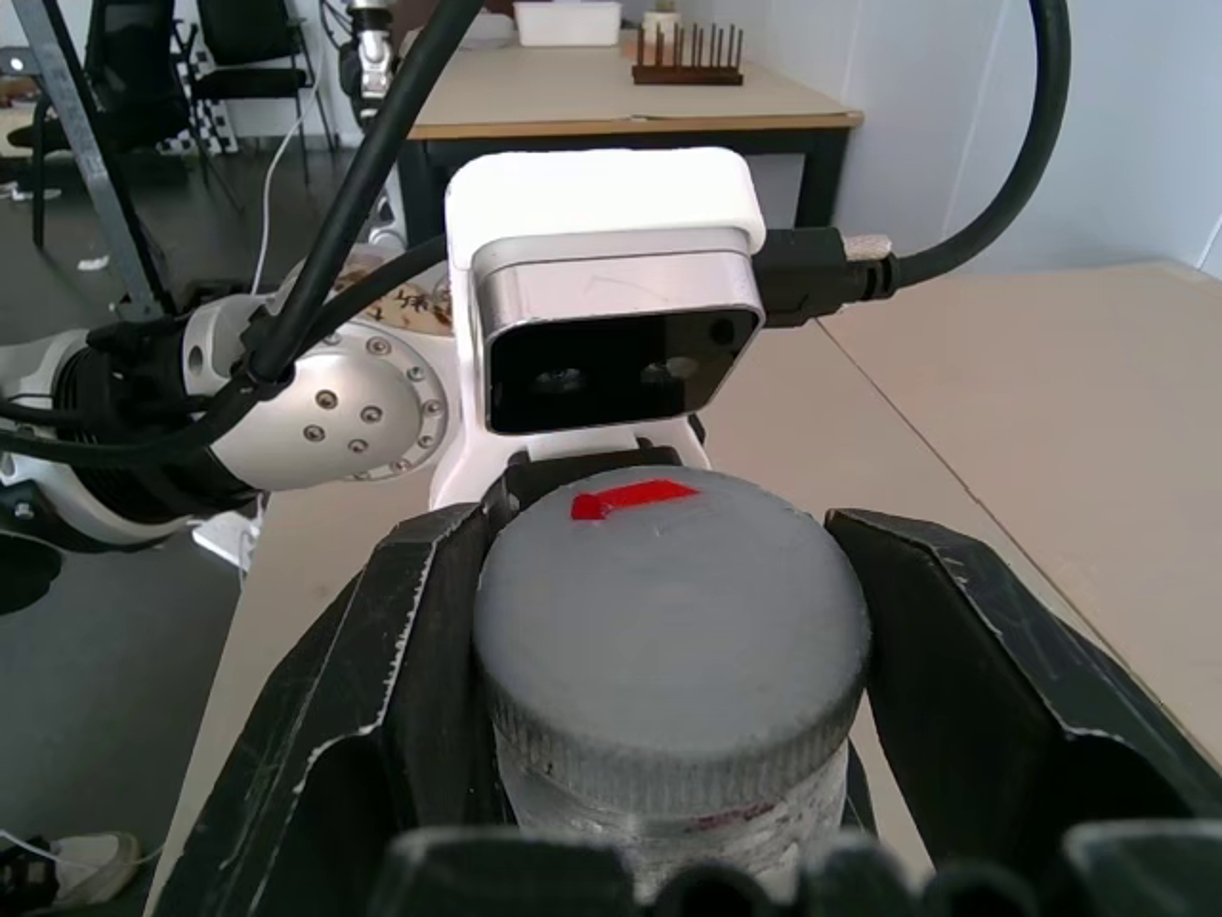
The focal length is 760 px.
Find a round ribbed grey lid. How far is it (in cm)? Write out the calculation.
Position in the image: (669, 631)
Opposite edges: (476, 640), (867, 640)
Size in pixels = 867 - 476 = 391 px
Physical size ~ 4.3 cm
Depth = focal length * physical size / size in pixels = 760 * 4.3 / 391 = 8.4 cm
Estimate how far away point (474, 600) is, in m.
0.09
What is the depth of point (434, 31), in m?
0.10
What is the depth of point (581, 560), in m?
0.09
